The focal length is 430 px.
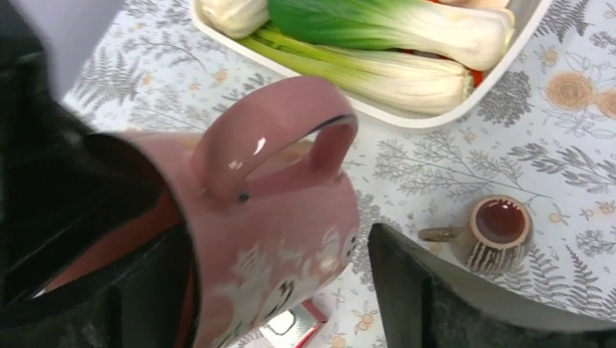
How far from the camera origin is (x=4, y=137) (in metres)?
0.09

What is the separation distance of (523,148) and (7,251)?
0.43 metres

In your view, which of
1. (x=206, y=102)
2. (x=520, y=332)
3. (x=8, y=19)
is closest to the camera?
(x=520, y=332)

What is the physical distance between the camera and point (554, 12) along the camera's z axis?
462 mm

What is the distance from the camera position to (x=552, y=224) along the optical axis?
404mm

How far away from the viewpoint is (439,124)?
377 millimetres

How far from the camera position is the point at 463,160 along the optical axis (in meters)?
0.44

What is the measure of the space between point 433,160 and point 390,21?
0.14m

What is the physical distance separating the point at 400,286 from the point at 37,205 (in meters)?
0.11

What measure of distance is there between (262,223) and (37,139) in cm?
7.1

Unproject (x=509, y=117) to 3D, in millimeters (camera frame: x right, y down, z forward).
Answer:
(201, -57, 443)

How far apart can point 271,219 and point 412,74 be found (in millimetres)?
327

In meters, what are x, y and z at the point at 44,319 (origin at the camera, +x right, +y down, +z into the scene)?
(-0.042, 0.023, 0.066)

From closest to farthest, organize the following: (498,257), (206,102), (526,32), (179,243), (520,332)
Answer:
(520,332) → (179,243) → (498,257) → (526,32) → (206,102)

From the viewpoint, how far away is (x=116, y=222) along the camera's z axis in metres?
0.16

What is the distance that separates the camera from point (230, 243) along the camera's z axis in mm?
129

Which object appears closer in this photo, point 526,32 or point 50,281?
point 50,281

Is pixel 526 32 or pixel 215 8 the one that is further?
pixel 215 8

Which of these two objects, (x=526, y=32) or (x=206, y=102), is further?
(x=206, y=102)

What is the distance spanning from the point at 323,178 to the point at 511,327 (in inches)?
4.88

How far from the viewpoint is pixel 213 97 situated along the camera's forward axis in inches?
21.62

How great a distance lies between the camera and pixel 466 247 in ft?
1.19

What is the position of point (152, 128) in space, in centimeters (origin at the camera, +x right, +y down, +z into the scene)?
(-20.7, -6.1, 56.2)
